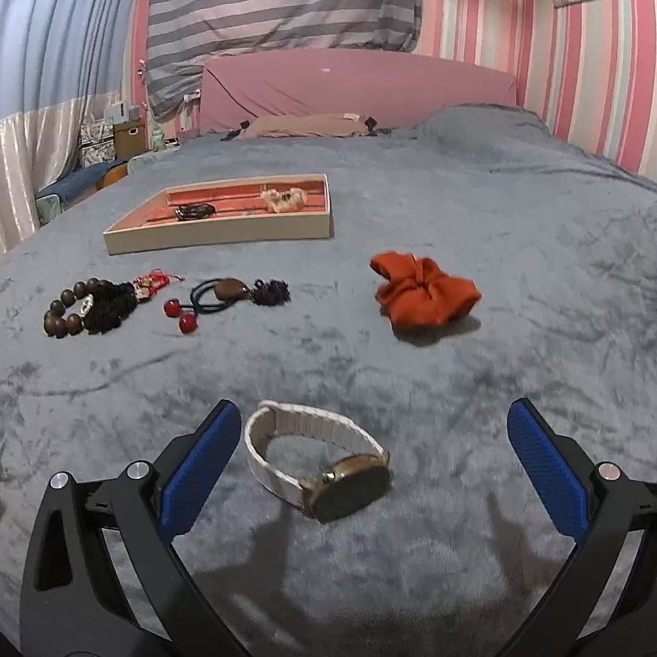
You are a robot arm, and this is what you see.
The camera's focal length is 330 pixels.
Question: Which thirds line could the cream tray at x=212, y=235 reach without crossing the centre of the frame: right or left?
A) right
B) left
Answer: B

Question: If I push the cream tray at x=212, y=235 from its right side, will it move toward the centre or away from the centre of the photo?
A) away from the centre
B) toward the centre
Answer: A

